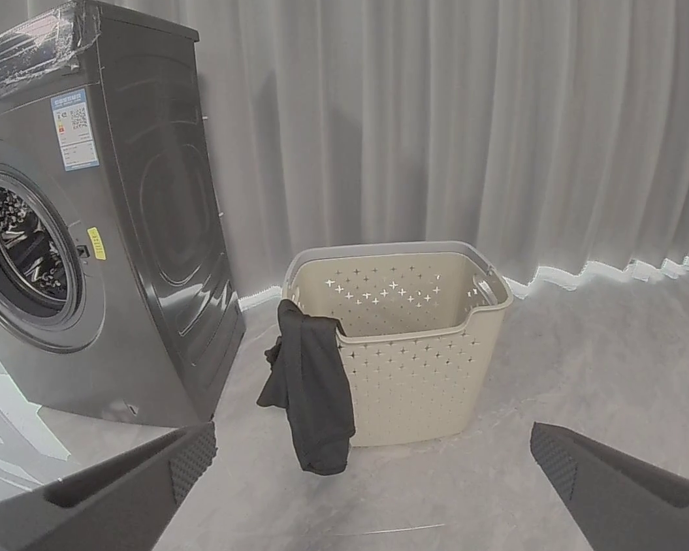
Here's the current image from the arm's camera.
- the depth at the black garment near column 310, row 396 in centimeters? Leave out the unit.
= 50.2
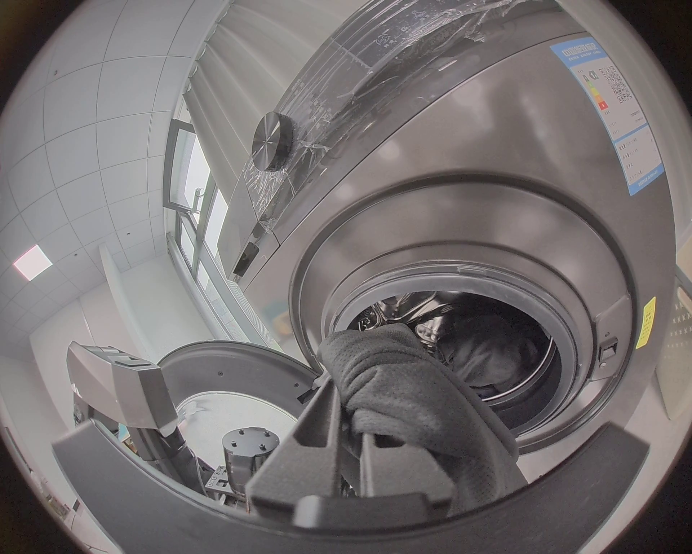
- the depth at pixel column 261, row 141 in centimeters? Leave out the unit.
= 15.3
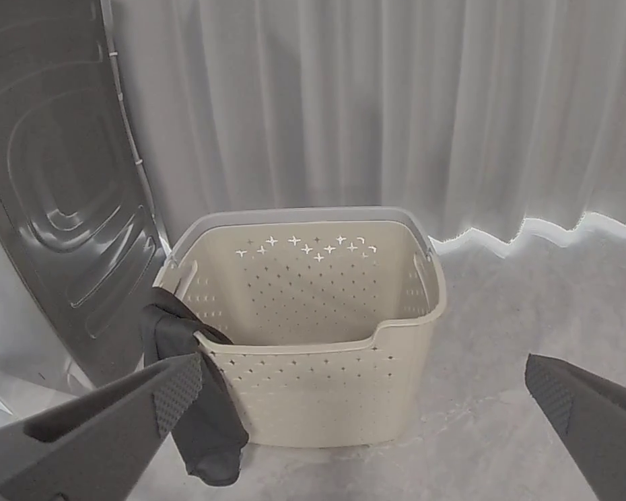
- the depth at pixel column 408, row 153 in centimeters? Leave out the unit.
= 83.2
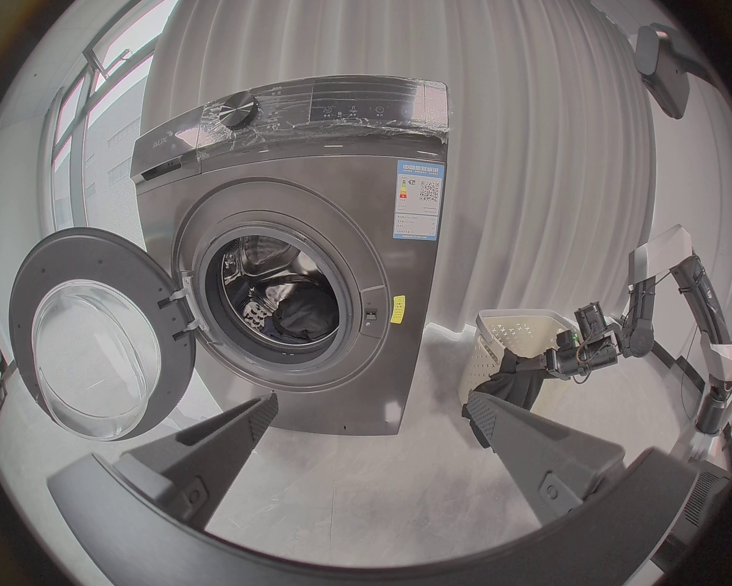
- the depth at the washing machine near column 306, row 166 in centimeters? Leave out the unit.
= 24.5
